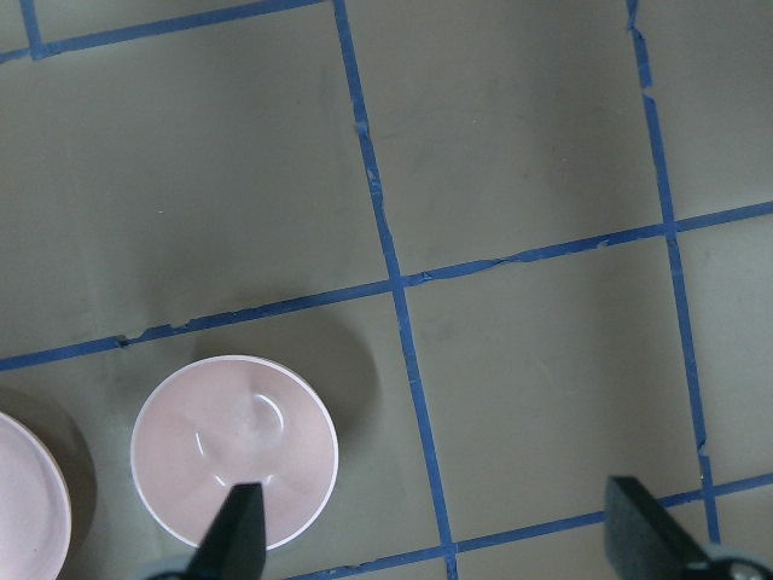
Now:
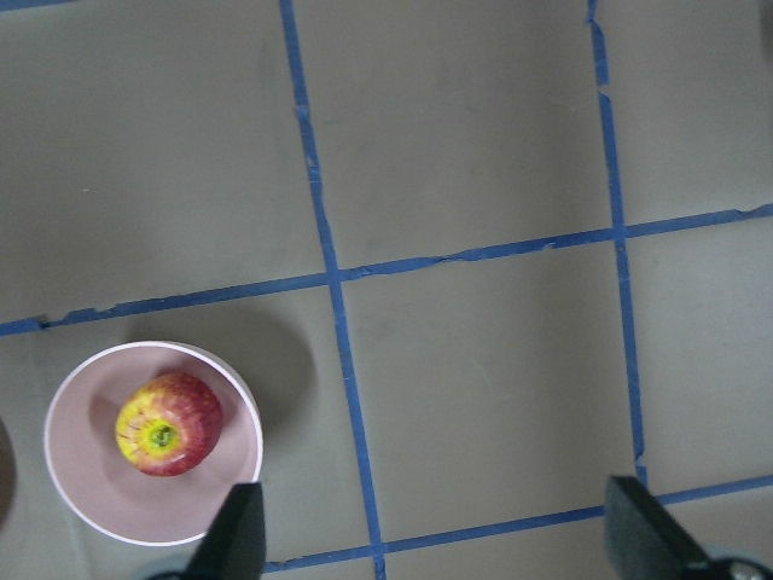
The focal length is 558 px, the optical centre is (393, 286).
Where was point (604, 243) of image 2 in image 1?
[656, 238]
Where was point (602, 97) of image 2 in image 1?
[646, 99]
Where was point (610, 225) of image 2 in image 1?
[661, 221]
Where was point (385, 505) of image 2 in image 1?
[455, 505]
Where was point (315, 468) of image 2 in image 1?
[385, 471]
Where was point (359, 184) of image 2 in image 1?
[417, 193]
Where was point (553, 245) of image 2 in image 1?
[607, 243]
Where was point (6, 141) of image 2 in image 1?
[84, 170]
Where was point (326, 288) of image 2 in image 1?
[390, 294]
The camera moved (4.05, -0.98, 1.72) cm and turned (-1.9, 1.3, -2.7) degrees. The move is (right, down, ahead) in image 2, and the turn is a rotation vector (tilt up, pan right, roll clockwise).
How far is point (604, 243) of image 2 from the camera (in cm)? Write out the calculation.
In image 1: (656, 238)
Lens distortion: small
Without the rotation = (656, 238) rotated by (1.9, -1.3, 2.7) degrees = (644, 232)
Parallax in x = 644 − 604 = 40 px
Pixels from centre = 644 − 393 = 251 px
Depth = (focal length × move right − pixels from centre × move ahead) / parallax = (558 × 4.05 − 251 × 1.72) / 40 = (2259.9 − 431.72) / 40 = 1828.18 / 40 = 45.7 cm
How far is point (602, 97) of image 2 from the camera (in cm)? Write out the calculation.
In image 1: (646, 99)
Lens distortion: small
Without the rotation = (646, 99) rotated by (1.9, -1.3, 2.7) degrees = (643, 92)
Parallax in x = 643 − 602 = 41 px
Pixels from centre = 643 − 393 = 250 px
Depth = (focal length × move right − pixels from centre × move ahead) / parallax = (558 × 4.05 − 250 × 1.72) / 41 = (2259.9 − 430) / 41 = 1829.9 / 41 = 44.6 cm
